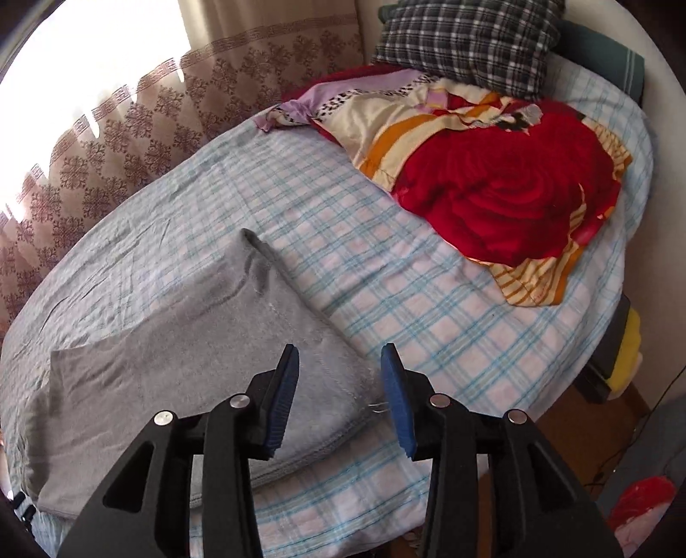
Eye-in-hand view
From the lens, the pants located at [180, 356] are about 8.9 inches away.
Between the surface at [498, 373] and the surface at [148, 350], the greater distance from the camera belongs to the surface at [148, 350].
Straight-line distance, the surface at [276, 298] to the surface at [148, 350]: 6.6 inches.
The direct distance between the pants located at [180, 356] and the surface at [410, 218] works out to 11.3 inches.
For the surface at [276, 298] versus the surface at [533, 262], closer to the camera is the surface at [533, 262].
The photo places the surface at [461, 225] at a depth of 8.9 inches.
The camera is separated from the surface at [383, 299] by 9.0 inches.
